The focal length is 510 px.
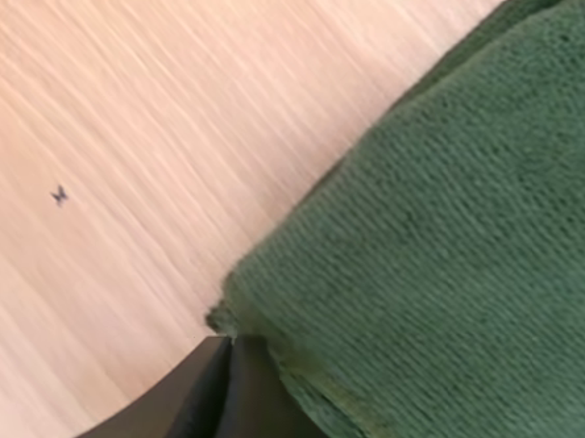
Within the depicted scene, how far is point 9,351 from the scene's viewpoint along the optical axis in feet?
0.46

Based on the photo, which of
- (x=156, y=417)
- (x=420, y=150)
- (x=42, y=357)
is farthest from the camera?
(x=42, y=357)

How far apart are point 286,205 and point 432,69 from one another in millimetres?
56

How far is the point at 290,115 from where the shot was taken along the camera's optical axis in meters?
0.15

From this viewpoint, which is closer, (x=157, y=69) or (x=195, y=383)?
(x=195, y=383)

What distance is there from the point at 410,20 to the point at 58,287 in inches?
4.97

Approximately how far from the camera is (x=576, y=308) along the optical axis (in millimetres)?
120

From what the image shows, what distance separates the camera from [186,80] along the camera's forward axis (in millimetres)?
149

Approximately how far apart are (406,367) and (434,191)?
4.3 cm

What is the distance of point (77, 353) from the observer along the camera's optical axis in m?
0.14

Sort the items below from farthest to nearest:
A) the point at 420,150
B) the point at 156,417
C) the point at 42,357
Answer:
1. the point at 42,357
2. the point at 420,150
3. the point at 156,417

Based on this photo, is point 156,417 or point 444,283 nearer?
point 156,417

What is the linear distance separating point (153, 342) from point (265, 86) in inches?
3.11

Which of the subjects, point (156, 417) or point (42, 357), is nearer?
point (156, 417)

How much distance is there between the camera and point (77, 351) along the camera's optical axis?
0.461 feet

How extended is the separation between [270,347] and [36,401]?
7.0 cm

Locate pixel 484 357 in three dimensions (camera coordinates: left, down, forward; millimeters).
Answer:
(-46, 33, 122)

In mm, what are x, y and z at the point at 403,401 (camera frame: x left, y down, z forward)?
(-27, 45, 123)

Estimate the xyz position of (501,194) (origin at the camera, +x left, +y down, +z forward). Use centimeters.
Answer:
(-4.7, -0.6, 11.5)

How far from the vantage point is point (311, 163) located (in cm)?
14.5

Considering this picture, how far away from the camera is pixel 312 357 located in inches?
4.84

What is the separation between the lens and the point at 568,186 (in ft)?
0.38

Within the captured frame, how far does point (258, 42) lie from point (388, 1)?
0.04 meters
